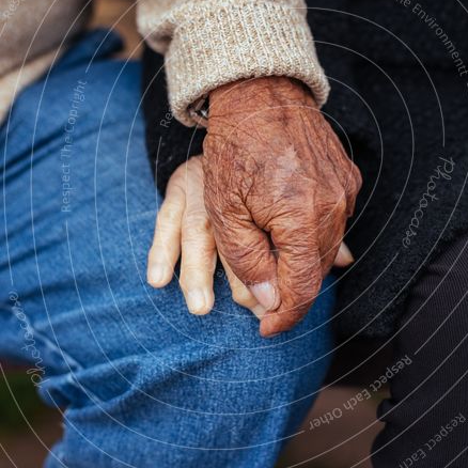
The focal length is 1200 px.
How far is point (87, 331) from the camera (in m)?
0.806
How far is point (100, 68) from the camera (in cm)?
91.4
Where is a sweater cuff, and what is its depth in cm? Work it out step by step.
Position in the image: (240, 51)
Endpoints: (166, 64), (311, 41)
Size in pixels = sqrt((311 - 166)^2 + (64 - 41)^2) = 147 px
True size ≈ 9.2 cm
Distance from the camera = focal length * true size / size in pixels = 1200 * 9.2 / 147 = 75.1 cm
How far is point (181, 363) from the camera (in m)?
0.768
